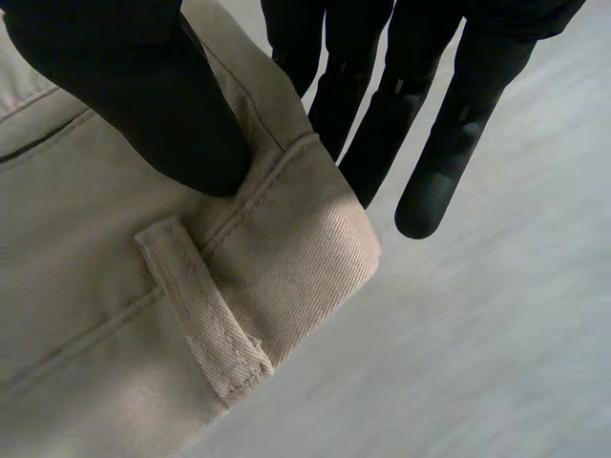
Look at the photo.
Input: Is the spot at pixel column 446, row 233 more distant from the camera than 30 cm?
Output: Yes
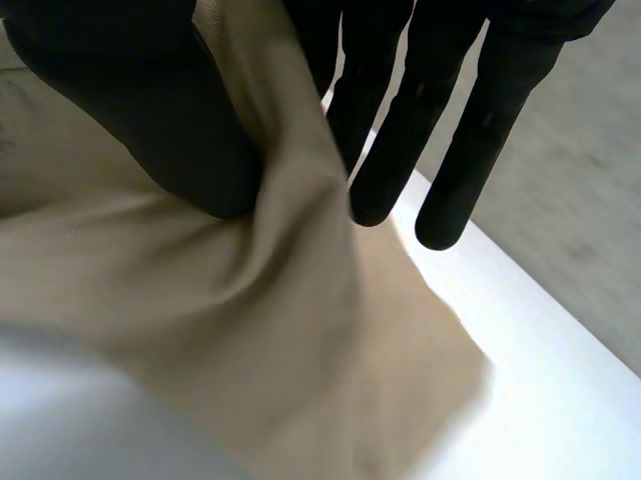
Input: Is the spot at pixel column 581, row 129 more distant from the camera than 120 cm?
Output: No
